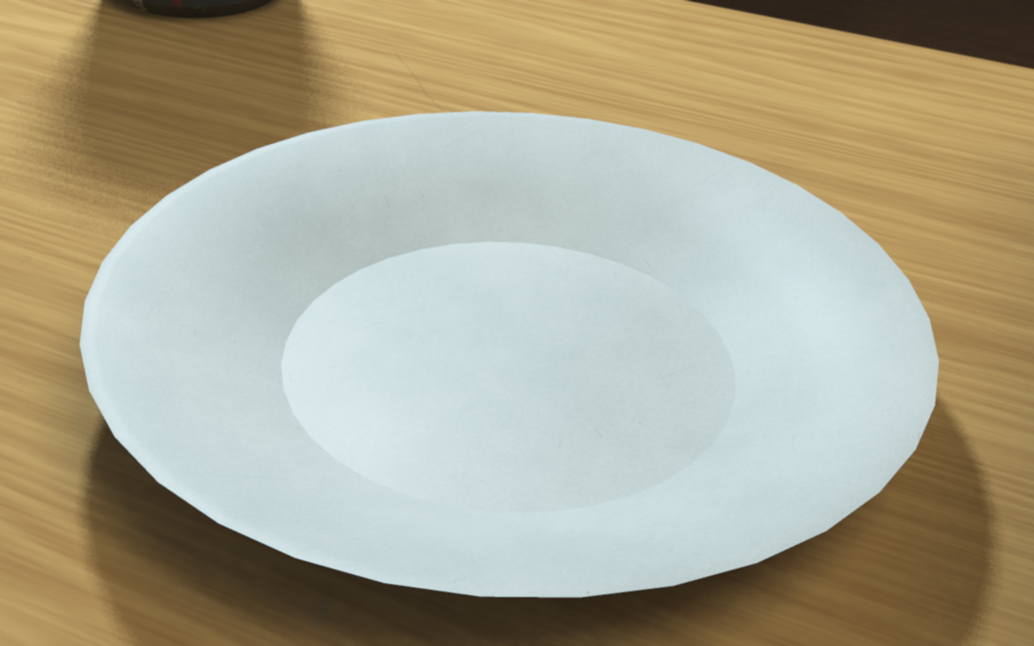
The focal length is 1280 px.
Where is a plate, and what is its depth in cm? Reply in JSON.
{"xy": [509, 354], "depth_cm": 26.4}
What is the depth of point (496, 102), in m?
0.38
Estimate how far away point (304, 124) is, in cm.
35.7
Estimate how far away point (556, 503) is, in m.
0.23
